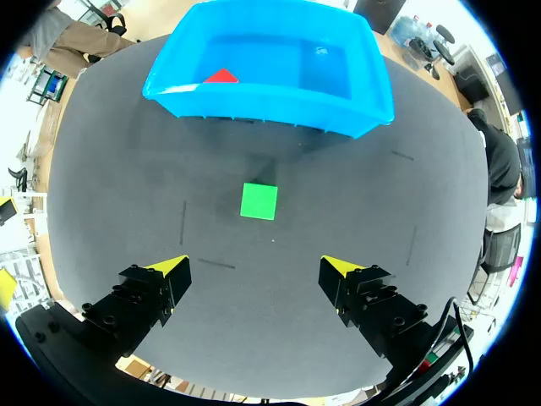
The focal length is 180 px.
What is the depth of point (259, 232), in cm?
18.4
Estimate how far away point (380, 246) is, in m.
0.177
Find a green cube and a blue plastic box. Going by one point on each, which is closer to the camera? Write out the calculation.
Green cube: at (258, 205), depth: about 15.6 cm
Blue plastic box: at (305, 59), depth: about 17.8 cm
Compare the depths: 15.6 < 17.8
Closer to the camera: green cube
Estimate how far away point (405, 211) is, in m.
0.175
